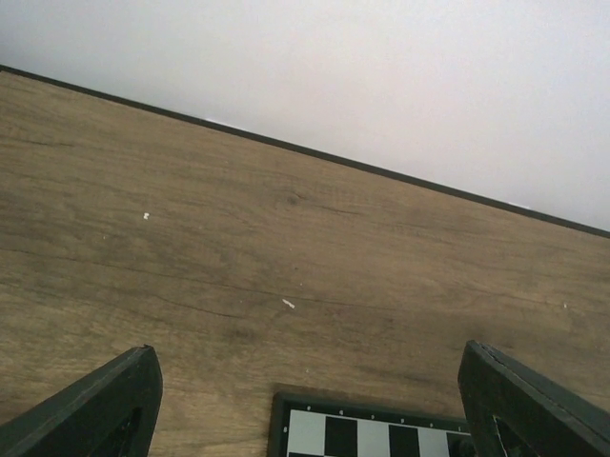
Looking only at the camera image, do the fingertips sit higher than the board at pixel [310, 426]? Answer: Yes.
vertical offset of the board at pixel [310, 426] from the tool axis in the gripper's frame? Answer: 0.221 meters down.
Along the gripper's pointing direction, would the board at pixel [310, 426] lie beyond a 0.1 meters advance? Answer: Yes.
